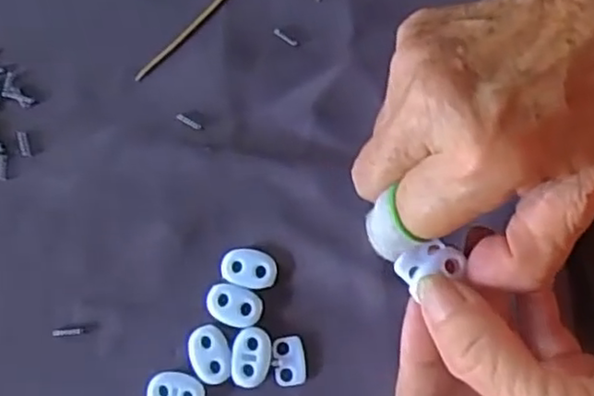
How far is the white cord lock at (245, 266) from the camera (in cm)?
27.7
